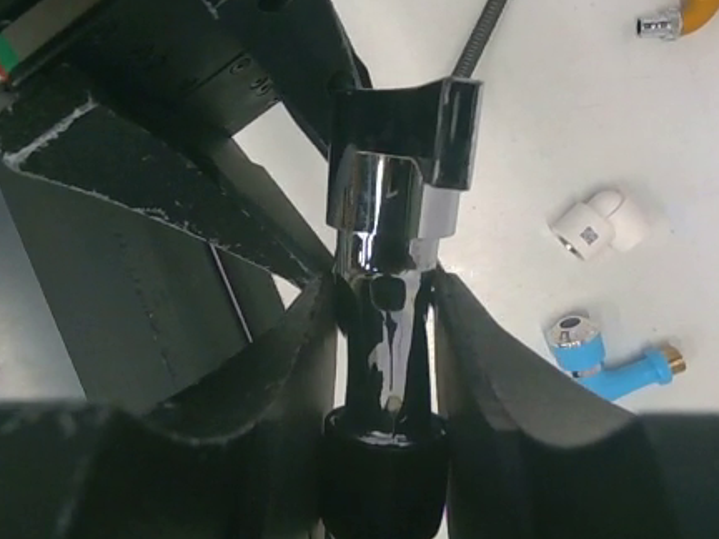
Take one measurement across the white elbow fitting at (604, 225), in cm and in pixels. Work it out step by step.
Physical size: about 5.9 cm
Edges: (566, 246), (638, 208)
Size in pixels = sqrt((638 - 566)^2 + (246 - 208)^2) = 81 px
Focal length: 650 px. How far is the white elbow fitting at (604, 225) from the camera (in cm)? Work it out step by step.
Distance = focal length * physical size / size in pixels = 650 * 5.9 / 81 = 47.3 cm
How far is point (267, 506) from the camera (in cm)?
6.5
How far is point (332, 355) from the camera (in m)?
0.122
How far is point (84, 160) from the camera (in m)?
0.127
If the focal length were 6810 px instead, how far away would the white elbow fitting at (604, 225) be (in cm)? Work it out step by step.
Distance = focal length * physical size / size in pixels = 6810 * 5.9 / 81 = 496.0 cm
